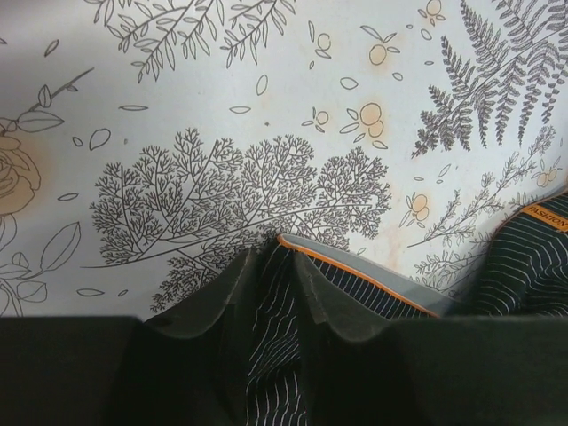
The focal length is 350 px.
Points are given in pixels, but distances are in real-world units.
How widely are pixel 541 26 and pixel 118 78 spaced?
0.206 metres

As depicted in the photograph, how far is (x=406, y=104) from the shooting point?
159mm

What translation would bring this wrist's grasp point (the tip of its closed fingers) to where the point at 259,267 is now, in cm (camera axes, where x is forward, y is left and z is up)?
(0.3, 0.6, -0.4)

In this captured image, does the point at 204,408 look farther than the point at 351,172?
No

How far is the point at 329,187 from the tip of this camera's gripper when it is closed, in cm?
4.0

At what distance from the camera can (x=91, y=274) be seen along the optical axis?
126mm

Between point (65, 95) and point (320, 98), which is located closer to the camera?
point (65, 95)

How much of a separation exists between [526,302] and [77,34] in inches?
9.87

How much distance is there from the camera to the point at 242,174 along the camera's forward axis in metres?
0.138

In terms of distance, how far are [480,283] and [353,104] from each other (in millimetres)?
148

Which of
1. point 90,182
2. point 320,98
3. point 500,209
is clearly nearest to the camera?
point 90,182

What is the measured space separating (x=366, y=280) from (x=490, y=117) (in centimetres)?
11.0

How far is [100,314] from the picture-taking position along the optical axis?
13.6 cm

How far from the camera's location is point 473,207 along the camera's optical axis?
0.667ft

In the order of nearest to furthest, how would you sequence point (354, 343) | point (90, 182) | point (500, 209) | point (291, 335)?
1. point (354, 343)
2. point (90, 182)
3. point (291, 335)
4. point (500, 209)

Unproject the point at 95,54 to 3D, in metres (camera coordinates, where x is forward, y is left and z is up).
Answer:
(0.105, 0.055, 0.049)

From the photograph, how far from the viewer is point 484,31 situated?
0.163 m

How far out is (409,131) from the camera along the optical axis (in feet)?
0.540

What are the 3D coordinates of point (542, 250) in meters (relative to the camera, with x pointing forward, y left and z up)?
(0.200, -0.155, -0.020)

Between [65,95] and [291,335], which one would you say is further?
[291,335]

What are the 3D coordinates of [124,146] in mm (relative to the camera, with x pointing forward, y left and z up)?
(117, 51, 23)

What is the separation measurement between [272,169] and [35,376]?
118mm

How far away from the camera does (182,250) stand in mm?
138

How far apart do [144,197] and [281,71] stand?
2.71 inches

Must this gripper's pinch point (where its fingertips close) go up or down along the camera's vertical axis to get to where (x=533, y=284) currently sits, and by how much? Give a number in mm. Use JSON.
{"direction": "down", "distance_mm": 22}

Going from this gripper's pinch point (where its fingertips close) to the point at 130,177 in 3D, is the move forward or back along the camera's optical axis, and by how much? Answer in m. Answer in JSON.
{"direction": "back", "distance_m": 0.028}

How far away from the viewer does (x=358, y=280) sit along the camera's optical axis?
177mm
